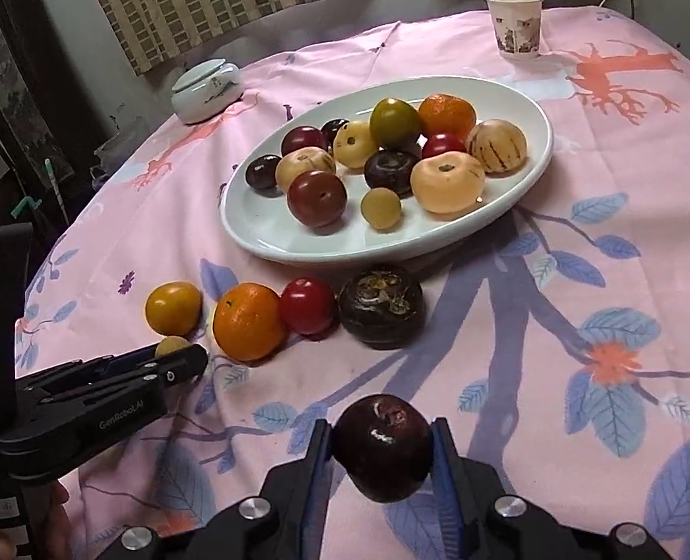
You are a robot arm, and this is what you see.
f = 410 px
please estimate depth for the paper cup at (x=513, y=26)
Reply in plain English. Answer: It's about 39.0 centimetres away.
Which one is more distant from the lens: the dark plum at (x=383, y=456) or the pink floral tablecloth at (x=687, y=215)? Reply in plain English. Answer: The pink floral tablecloth, it's more distant.
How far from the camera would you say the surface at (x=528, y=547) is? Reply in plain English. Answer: I'd estimate 5.4 centimetres.
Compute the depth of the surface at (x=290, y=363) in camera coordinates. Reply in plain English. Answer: Around 22.1 centimetres.
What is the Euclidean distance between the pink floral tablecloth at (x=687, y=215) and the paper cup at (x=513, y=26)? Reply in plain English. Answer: approx 34.1 centimetres
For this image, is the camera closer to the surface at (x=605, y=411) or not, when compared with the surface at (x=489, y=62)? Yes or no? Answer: yes
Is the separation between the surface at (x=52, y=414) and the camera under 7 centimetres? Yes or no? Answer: no
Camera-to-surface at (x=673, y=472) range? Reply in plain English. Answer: Looks like 10.6 centimetres.
